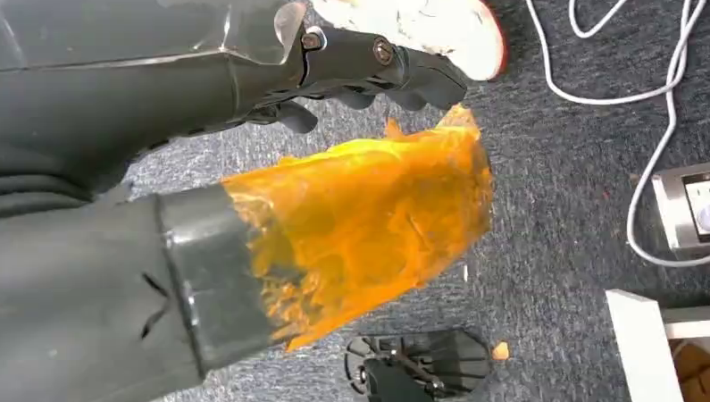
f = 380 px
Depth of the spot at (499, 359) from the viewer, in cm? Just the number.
54.3
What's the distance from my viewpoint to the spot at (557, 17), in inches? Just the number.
22.3
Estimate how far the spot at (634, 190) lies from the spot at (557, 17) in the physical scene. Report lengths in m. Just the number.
0.281
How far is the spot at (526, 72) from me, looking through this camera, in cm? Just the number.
57.4
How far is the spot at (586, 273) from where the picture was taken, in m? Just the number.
0.512
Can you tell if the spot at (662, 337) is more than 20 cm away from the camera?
Yes
